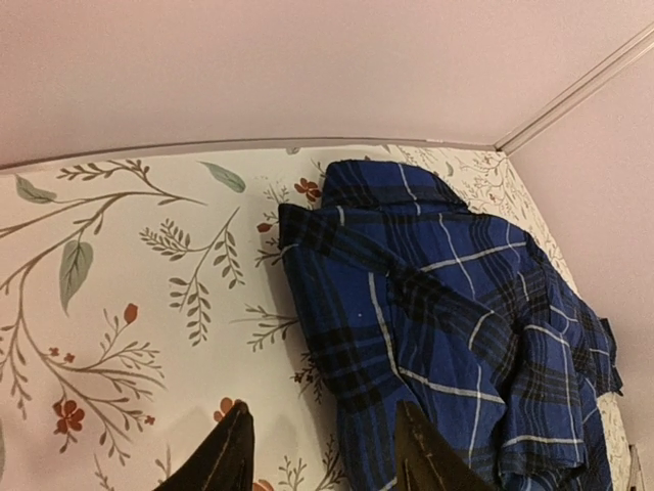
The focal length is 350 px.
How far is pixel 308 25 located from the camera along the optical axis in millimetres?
158

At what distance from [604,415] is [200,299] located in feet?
2.038

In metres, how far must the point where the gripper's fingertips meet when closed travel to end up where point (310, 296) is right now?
0.066

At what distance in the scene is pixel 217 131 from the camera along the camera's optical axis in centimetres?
20.8

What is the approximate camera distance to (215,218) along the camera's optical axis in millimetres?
179

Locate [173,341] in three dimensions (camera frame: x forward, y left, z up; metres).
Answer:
(0.139, 0.066, -0.044)

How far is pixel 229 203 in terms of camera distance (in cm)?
18.9

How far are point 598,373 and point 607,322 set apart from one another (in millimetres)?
152

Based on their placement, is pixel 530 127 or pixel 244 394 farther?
pixel 530 127

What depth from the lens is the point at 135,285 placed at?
0.139 meters

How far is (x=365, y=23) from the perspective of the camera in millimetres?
174

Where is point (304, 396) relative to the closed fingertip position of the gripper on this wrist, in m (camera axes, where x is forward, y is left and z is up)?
(0.067, 0.010, -0.025)

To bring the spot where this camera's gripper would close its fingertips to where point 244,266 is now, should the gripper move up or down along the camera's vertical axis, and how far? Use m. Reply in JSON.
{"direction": "up", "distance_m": 0.039}

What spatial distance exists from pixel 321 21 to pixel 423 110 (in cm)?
18.9

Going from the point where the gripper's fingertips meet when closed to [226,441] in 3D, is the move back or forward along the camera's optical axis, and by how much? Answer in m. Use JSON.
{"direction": "back", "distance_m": 0.024}

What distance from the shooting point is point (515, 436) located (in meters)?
0.206

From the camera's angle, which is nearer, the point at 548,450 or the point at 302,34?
the point at 302,34

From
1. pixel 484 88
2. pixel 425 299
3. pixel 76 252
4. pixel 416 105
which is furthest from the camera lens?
pixel 484 88

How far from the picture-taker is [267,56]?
0.168 meters

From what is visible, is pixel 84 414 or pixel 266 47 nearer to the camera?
pixel 84 414

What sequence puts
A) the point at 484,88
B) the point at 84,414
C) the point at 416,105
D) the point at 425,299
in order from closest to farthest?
the point at 84,414 → the point at 425,299 → the point at 416,105 → the point at 484,88

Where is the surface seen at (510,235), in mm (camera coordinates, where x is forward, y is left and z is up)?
(356, -211, 6)

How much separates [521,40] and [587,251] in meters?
0.461

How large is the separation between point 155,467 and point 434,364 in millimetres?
160

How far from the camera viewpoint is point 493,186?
0.440m

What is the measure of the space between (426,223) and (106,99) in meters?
0.232

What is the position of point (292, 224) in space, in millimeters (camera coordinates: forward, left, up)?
(169, 15, 8)
